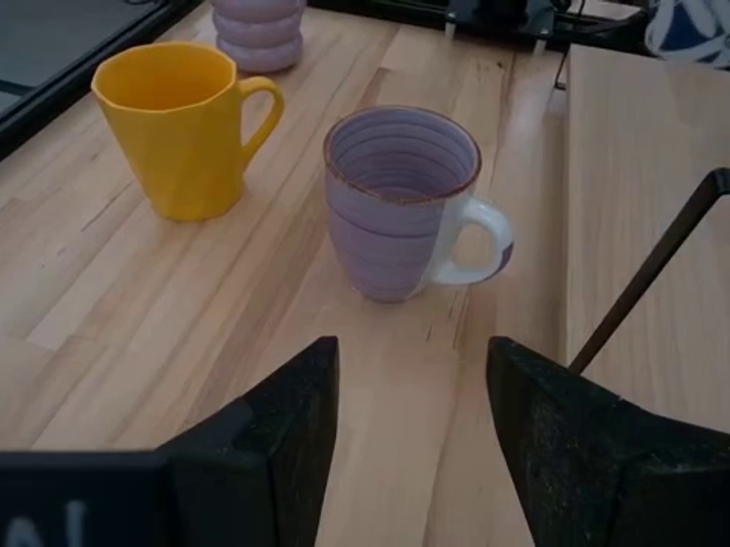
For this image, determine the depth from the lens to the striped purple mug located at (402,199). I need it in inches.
About 10 inches.

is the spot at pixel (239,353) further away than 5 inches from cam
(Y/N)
Y.

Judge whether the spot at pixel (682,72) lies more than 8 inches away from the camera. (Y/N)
Y.

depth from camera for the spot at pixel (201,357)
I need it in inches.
About 12 inches.

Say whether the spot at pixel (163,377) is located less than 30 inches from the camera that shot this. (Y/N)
Y.

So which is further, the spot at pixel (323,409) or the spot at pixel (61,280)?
The spot at pixel (61,280).

